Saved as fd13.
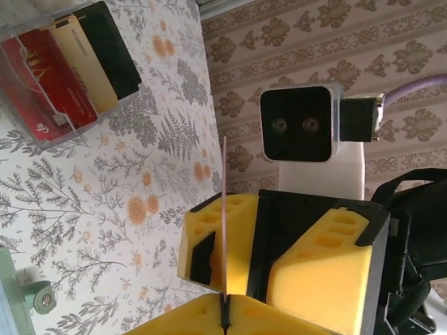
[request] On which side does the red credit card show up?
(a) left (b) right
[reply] a
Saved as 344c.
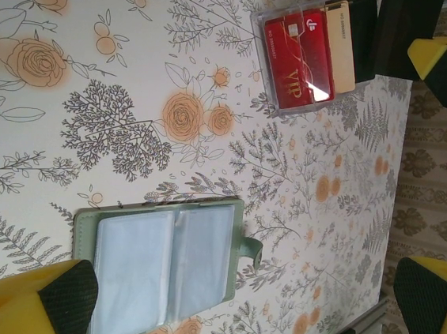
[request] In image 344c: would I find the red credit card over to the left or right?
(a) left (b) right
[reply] b
